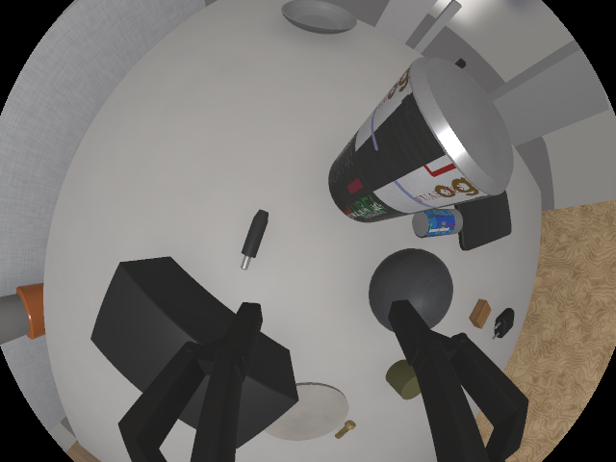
Input: Which lies at the greater depth: the coaster seen at (311, 413) or the can seen at (423, 147)?
a: the coaster b: the can
Output: a
Input: Which lies at the greater depth: the box seen at (176, 315) or the spot at (390, 258)?
a: the spot at (390, 258) b: the box seen at (176, 315)
Output: a
Input: Which lies at the greater depth: the ball seen at (412, 284) or the cylinder seen at (403, 379)?
a: the cylinder b: the ball
Output: a
